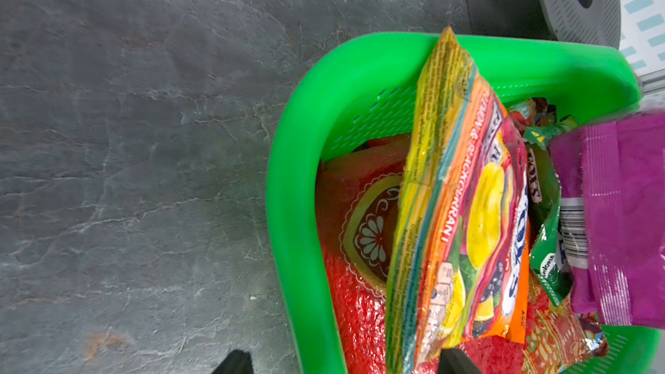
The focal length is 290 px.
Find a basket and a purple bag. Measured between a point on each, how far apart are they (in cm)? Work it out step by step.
Basket: at (352, 99), depth ~ 11.8 cm
Purple bag: at (624, 163), depth ~ 18.1 cm
Gap across the image ~ 17.5 cm
Depth gap = 18.1 - 11.8 = 6.3 cm
Distance = sqrt(gap across the image**2 + depth gap**2) = sqrt(17.5**2 + 6.3**2) = 18.6 cm
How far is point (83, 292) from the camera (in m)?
0.14
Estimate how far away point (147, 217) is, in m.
0.15
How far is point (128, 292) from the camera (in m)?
0.15
